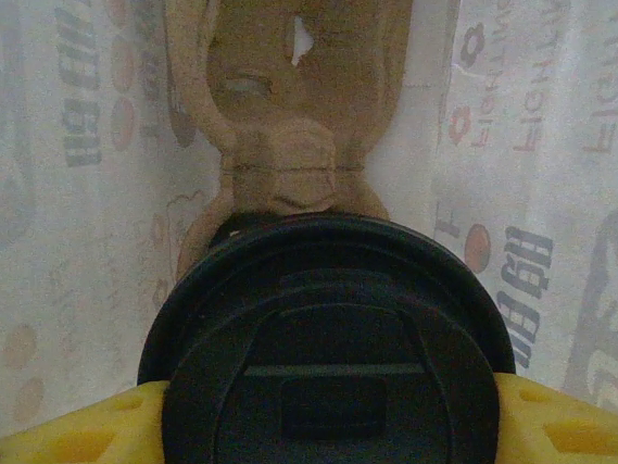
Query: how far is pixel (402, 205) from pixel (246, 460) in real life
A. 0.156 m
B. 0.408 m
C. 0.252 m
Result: A
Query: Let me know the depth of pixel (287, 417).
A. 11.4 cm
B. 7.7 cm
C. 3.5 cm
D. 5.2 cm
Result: B
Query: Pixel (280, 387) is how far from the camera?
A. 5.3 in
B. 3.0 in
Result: B
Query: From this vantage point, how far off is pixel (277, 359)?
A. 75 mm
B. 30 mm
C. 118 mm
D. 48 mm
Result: A
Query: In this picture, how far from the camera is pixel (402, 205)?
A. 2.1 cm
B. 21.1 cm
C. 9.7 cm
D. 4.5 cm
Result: B
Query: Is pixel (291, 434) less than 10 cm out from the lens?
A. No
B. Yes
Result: B
